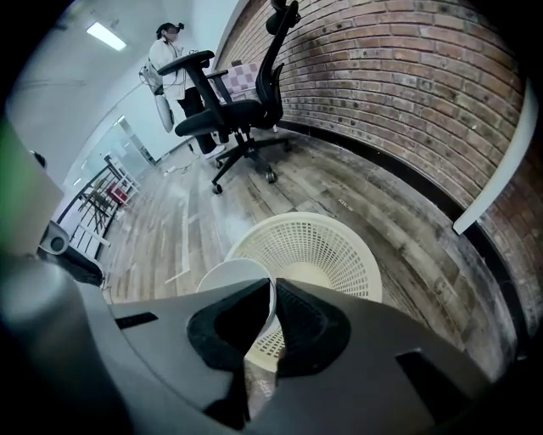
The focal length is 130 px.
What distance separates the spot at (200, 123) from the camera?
19.5 inches
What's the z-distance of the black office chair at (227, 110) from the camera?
19.0 inches
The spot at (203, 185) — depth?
38.9 inches
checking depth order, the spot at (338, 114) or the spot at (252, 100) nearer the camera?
the spot at (252, 100)
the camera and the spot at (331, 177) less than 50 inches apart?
yes
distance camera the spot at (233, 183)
34.1 inches
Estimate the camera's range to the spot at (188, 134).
20.9 inches
